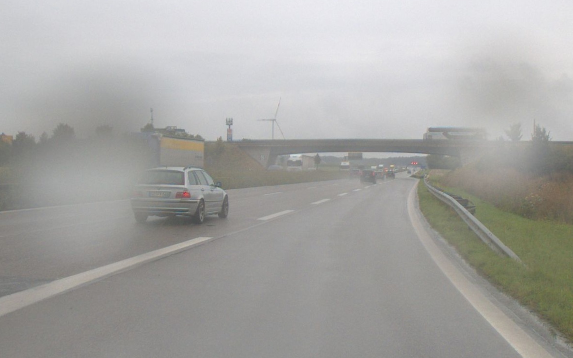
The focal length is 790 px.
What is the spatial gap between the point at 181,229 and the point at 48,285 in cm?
885

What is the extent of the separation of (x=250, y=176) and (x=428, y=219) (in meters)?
36.8

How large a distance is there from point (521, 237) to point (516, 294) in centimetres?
879

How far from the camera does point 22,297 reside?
861cm

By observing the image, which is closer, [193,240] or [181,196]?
[193,240]

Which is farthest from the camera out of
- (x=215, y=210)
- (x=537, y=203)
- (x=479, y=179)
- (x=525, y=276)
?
(x=479, y=179)

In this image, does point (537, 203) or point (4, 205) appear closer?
point (4, 205)

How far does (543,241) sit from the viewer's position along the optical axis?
60.1 feet

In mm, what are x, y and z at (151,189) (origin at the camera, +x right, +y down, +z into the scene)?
(-3124, 242, 18220)

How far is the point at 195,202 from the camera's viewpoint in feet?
66.4

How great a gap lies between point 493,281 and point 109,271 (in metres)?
5.70

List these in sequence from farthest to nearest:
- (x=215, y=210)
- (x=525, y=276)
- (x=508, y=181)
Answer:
(x=508, y=181)
(x=215, y=210)
(x=525, y=276)

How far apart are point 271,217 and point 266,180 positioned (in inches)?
1701

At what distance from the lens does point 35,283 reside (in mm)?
9690

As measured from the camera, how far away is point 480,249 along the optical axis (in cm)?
1493

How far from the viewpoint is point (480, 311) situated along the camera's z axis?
350 inches

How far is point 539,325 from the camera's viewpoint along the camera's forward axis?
26.5 feet

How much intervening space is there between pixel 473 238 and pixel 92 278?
32.5 ft

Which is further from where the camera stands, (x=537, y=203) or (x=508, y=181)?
(x=508, y=181)

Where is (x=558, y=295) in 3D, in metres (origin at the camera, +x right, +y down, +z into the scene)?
(3.27, 1.34, 9.49)

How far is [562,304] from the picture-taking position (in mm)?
8990

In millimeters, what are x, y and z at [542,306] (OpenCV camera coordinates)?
(2931, 1390, 9019)

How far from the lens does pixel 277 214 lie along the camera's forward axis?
81.2 ft
